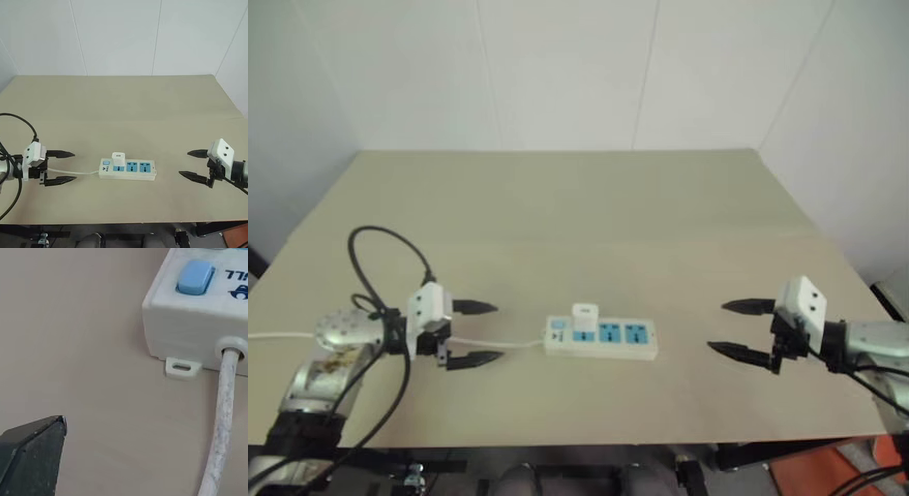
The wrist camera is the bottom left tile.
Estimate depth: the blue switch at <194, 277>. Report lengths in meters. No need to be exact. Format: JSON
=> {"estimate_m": 0.17}
